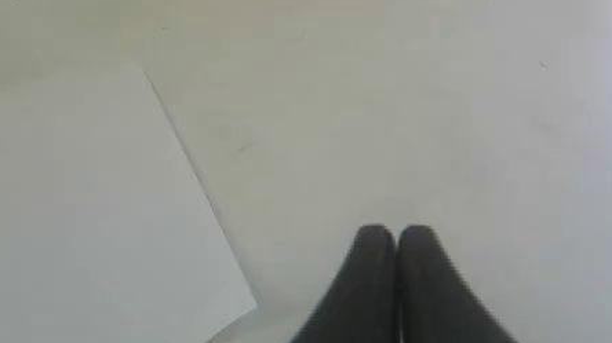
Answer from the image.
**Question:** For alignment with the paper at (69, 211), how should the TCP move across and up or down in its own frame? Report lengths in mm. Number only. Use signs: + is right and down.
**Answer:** [-170, 116]

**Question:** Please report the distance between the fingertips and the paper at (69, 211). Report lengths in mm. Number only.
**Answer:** 309

